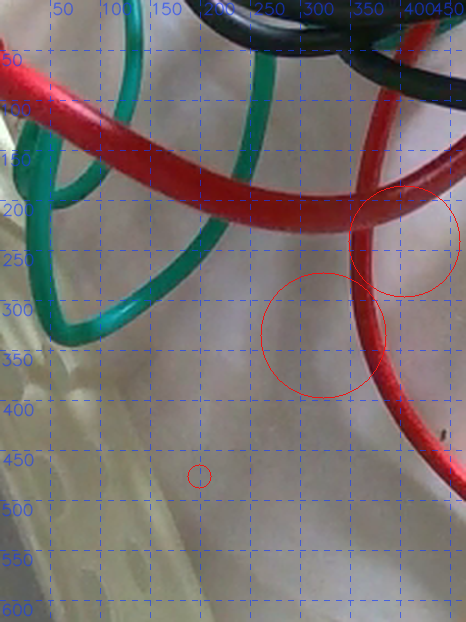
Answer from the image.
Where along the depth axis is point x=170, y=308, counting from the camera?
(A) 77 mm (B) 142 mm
(B) 142 mm
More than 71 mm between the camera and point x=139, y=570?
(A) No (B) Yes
(B) Yes
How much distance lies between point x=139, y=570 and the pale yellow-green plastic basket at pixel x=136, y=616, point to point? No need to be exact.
7 mm
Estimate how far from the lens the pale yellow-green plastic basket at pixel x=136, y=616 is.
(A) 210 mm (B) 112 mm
(B) 112 mm
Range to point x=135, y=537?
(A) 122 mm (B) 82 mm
(A) 122 mm
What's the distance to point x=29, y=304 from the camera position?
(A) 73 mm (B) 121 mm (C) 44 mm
(B) 121 mm
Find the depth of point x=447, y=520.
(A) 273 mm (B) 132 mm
(B) 132 mm
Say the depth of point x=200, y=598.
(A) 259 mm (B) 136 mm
(B) 136 mm
